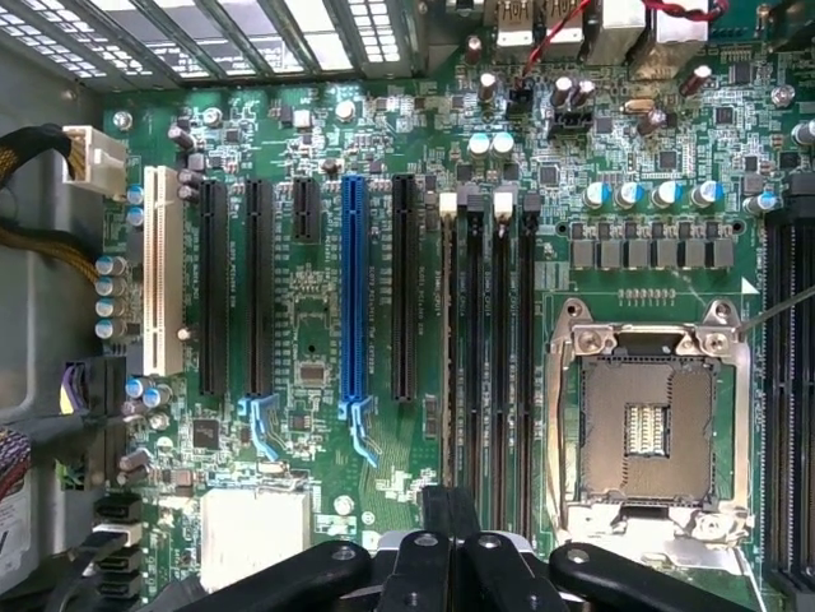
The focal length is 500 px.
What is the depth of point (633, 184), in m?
0.191
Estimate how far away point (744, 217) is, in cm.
19.3
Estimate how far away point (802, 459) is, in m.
0.189
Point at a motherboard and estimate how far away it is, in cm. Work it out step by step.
Pixel: (460, 277)
Endpoints: (102, 316), (769, 326)
Size in the image = √((769 - 102)² + (326 - 316)²) = 667 px
Actual size ≈ 27.2 cm
Distance from the camera = focal length × actual size / size in the image = 500 × 27.2 / 667 = 20.4 cm
